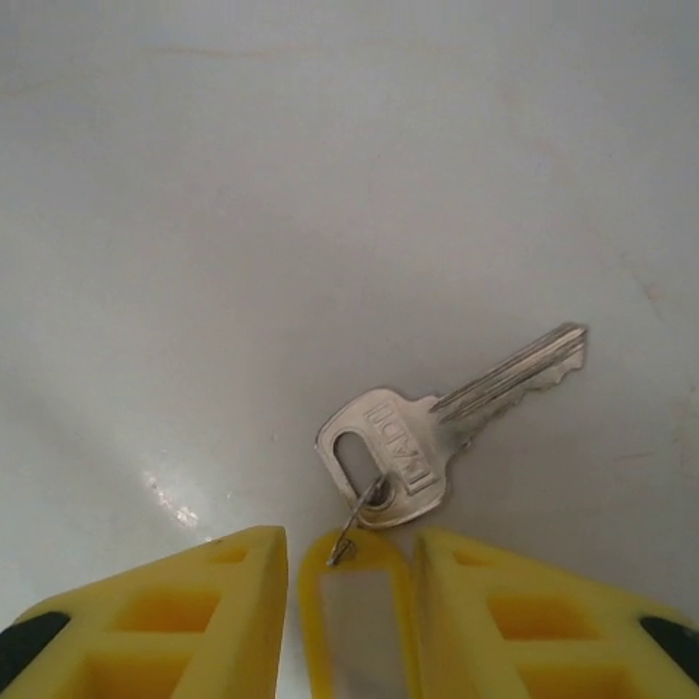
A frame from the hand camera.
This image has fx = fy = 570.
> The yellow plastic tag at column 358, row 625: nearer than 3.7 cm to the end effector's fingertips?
Yes
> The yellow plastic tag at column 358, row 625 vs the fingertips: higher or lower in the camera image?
Lower
